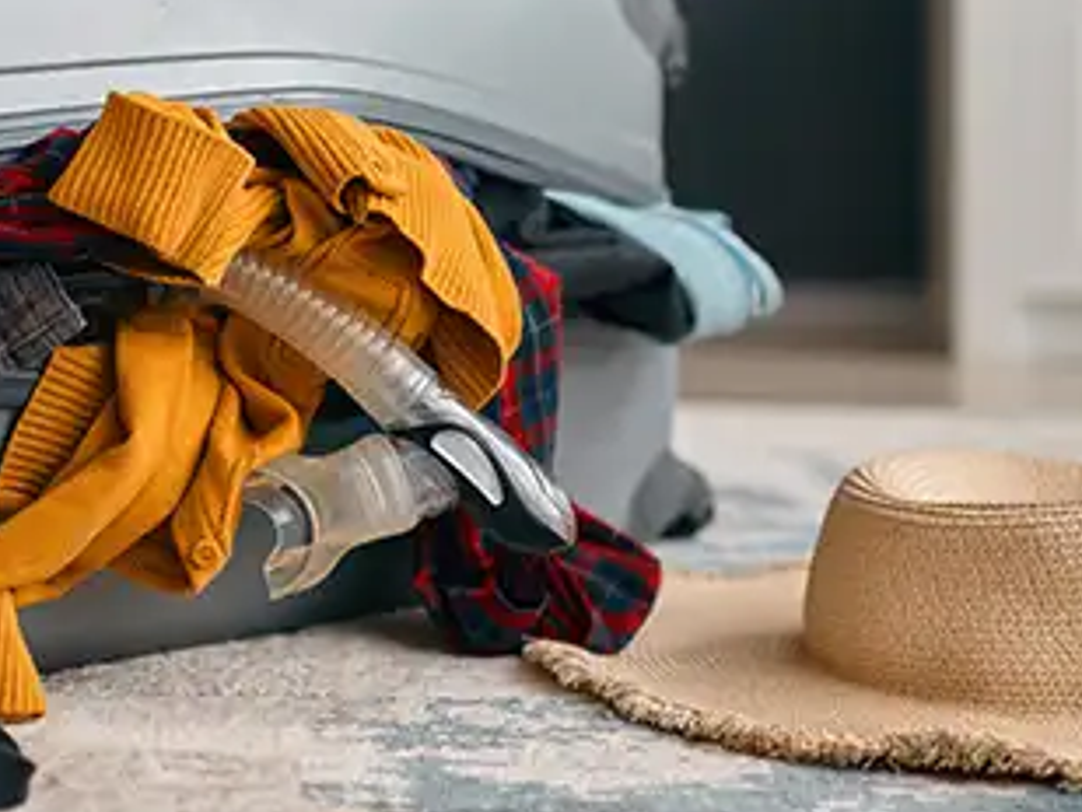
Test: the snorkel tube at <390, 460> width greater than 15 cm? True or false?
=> False.
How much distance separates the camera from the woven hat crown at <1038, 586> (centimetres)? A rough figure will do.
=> 152
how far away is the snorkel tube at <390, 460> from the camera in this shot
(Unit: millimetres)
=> 1552
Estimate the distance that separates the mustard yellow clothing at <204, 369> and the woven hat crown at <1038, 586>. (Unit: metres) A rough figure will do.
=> 0.34
